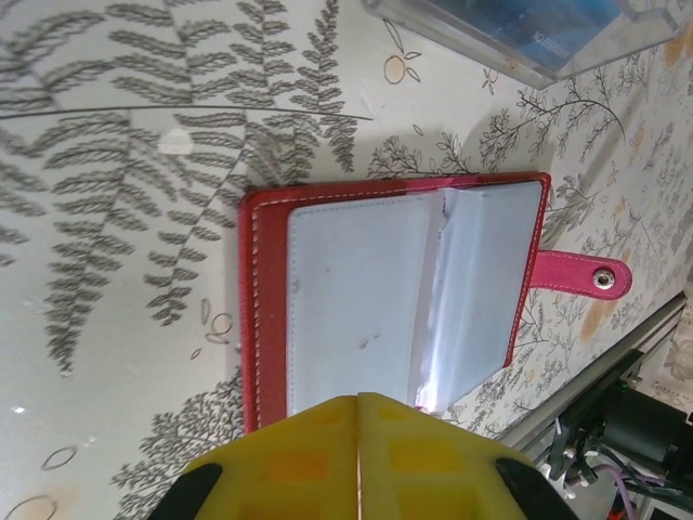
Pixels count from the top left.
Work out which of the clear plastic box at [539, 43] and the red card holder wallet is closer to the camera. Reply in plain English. The nearer to the camera, of the clear plastic box at [539, 43] and the red card holder wallet, is the red card holder wallet.
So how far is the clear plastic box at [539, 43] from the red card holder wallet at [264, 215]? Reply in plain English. Taking depth into account, the clear plastic box at [539, 43] and the red card holder wallet at [264, 215] are 115 millimeters apart.
